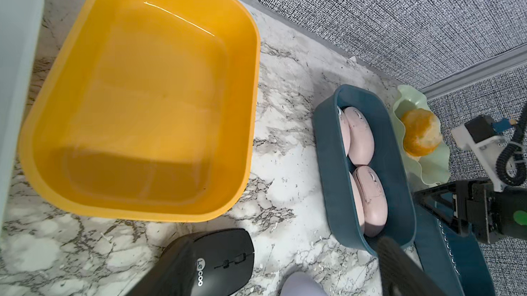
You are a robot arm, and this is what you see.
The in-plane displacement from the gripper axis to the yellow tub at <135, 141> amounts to 14.4 cm left and 4.1 cm down.
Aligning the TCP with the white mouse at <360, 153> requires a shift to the right.
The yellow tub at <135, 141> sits 20.2 cm from the gripper's fingertips.
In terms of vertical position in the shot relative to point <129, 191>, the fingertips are further down.
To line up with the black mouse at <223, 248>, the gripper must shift left.
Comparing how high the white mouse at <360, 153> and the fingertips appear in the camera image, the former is higher.
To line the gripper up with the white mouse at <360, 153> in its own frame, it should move 12.9 cm right and 14.0 cm down.
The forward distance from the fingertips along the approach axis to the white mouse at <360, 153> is 25.6 cm.
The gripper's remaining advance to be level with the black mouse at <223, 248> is 8.8 cm.
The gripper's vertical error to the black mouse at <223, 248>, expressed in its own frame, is 12.4 cm down.
